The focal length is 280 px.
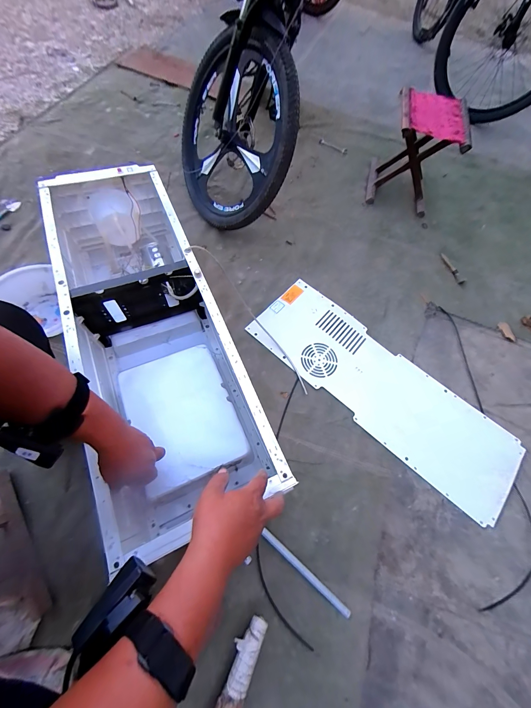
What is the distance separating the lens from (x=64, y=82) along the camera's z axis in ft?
5.08

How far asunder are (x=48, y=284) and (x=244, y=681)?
1.11 m

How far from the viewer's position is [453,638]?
0.61m

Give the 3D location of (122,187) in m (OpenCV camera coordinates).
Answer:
(-0.435, -0.508, 0.839)

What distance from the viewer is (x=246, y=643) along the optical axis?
0.53 metres

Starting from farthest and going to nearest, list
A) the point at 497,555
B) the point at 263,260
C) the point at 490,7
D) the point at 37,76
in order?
the point at 37,76, the point at 490,7, the point at 263,260, the point at 497,555

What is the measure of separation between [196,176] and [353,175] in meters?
0.69

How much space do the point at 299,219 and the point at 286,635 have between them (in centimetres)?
128.6

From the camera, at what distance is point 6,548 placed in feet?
1.93

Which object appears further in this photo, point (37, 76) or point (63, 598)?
point (37, 76)

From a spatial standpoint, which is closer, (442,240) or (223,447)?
(223,447)

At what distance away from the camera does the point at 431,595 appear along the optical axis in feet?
2.10

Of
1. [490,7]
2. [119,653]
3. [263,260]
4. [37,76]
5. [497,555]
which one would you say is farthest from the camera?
[37,76]

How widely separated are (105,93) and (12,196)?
34.48 inches

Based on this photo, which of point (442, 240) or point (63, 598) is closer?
point (63, 598)

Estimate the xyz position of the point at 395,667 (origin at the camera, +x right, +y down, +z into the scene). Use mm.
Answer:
(273, 659, 579)

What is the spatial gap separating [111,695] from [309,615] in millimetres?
559

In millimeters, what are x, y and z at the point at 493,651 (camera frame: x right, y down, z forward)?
(500, 652, 604)

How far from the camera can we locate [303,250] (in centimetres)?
106.5

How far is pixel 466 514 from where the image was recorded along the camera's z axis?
2.369 ft

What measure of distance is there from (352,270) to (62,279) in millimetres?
890

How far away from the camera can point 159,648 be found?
22.4 centimetres

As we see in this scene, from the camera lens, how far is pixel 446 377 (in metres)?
0.89
